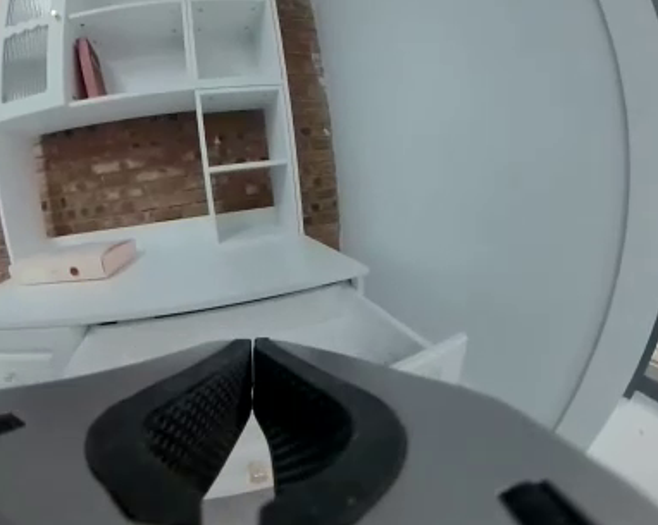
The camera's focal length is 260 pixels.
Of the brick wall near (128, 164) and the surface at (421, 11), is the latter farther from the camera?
nope

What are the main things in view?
White desk with shelves, open drawer, pink case, reddish book, gripper

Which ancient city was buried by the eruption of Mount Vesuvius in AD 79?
Pompeii

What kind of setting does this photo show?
It shows an indoor room with furniture against a wall.

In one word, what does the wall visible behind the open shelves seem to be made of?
Brick

